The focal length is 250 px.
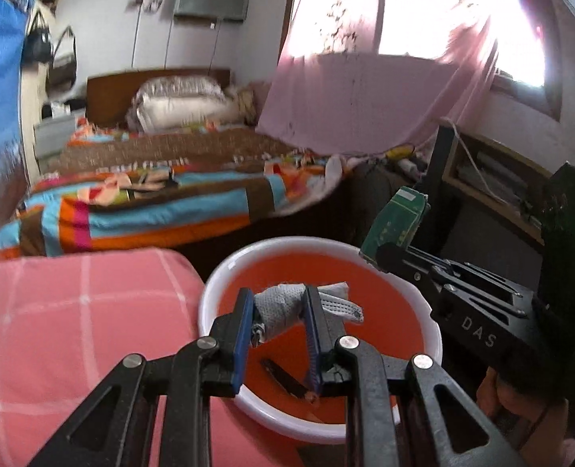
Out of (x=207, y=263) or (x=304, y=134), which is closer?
(x=207, y=263)

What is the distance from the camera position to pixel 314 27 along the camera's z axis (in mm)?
1128

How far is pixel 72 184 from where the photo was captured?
559 mm

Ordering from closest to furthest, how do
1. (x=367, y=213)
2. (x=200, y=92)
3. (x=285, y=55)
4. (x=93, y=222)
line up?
(x=93, y=222), (x=367, y=213), (x=285, y=55), (x=200, y=92)

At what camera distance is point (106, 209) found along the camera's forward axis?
0.435 metres

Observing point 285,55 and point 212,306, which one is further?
point 285,55

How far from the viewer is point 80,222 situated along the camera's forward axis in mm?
389

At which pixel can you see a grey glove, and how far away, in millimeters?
(281,315), 108 millimeters

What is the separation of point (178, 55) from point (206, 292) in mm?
2484

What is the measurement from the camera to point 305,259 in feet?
1.155

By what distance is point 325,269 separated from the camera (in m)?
0.358

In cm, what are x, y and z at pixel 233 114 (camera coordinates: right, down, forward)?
(-42.8, -96.4, 179.8)

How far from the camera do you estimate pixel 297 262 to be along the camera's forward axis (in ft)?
1.148

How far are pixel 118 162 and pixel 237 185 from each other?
67.7 cm

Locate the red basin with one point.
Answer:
[435, 325]

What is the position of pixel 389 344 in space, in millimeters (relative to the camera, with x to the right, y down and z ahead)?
(139, 149, 287)

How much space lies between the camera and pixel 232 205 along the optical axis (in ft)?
1.899

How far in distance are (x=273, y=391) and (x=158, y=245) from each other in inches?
15.26

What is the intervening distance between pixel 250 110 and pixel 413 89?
1.401 meters
